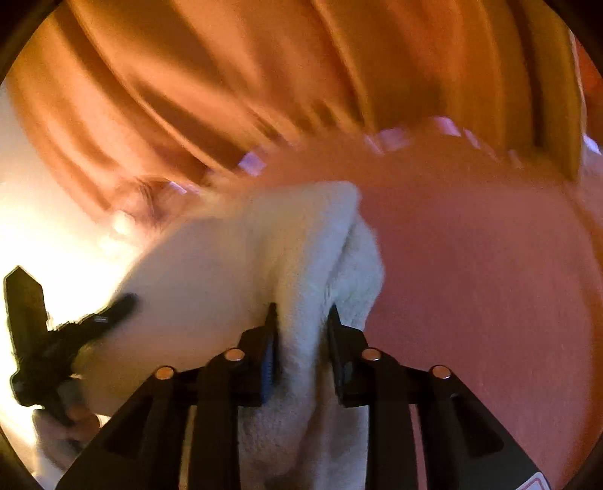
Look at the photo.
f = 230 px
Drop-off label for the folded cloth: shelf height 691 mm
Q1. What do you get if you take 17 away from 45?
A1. It leaves 28

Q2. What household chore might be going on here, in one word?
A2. Laundry

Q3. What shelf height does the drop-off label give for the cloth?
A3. The label gives a shelf height of 691 mm.

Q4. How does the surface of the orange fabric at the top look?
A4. It hangs in soft, wavy folds with lighter and darker bands.

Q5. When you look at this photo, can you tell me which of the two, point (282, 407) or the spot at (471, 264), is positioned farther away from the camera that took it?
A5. spot at (471, 264)

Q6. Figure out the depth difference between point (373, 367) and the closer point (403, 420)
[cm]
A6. 2.2

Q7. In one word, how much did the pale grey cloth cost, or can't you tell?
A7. Unknown

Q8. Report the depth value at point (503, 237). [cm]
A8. 13.6

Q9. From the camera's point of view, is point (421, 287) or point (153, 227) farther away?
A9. point (153, 227)

